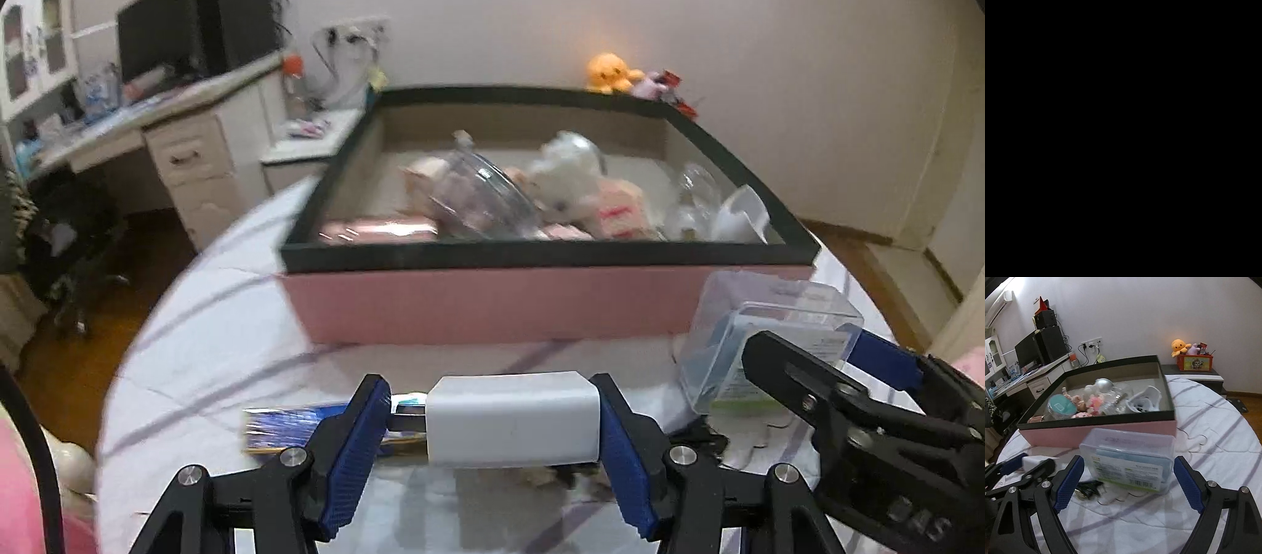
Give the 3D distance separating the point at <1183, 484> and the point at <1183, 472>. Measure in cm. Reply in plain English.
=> 1.0 cm or so.
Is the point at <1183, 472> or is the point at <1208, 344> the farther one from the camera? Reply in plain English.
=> The point at <1208, 344> lies farther out.
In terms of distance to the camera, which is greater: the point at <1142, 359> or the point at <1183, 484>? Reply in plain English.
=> I think the point at <1142, 359>.
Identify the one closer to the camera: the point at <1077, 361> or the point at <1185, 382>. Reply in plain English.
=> The point at <1185, 382>, I think.
